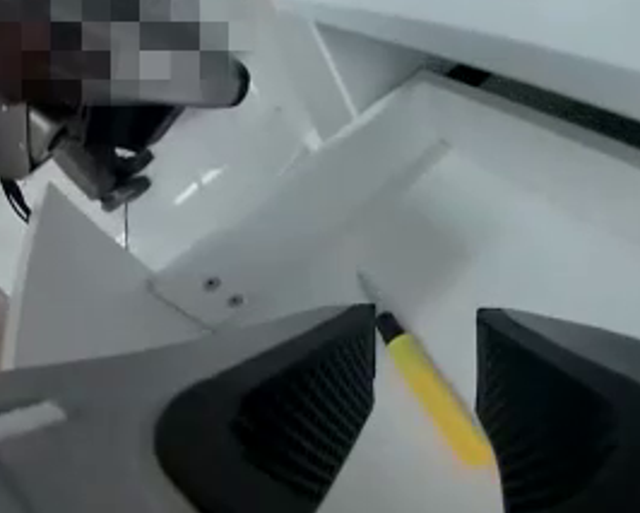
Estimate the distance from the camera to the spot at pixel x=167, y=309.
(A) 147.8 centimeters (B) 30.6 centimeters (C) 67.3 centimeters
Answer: (B) 30.6 centimeters
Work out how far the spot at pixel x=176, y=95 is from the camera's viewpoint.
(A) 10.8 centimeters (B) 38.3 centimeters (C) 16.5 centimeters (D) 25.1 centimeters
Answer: (C) 16.5 centimeters
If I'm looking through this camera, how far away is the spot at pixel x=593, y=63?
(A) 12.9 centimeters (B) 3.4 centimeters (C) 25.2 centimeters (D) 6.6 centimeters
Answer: (D) 6.6 centimeters
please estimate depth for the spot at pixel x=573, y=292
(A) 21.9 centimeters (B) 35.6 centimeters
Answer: (A) 21.9 centimeters
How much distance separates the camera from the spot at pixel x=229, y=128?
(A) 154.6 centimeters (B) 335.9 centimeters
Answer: (A) 154.6 centimeters
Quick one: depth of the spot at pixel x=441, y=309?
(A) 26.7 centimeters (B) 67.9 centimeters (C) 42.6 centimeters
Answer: (A) 26.7 centimeters
